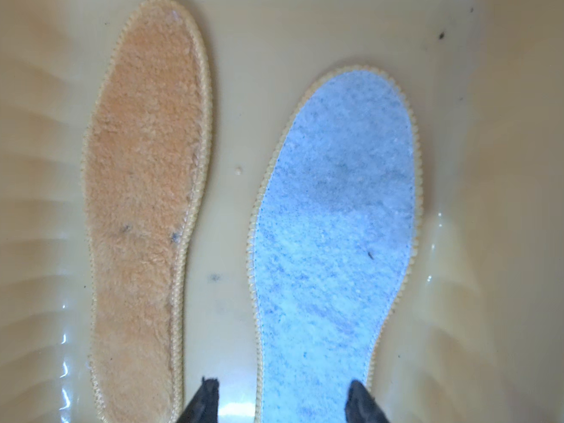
Along the camera's viewing axis, the point at (x=264, y=365) is 15.2 cm out.
The point at (x=72, y=360) appears at a camera distance of 18.4 cm.
Between the point at (x=233, y=76) and the point at (x=438, y=25), the lens is nearest to the point at (x=438, y=25).
The distance of the point at (x=438, y=25) from the point at (x=138, y=239) is about 18.0 cm.
From the viewpoint of this photo, the point at (x=138, y=239) is 16.5 cm away.
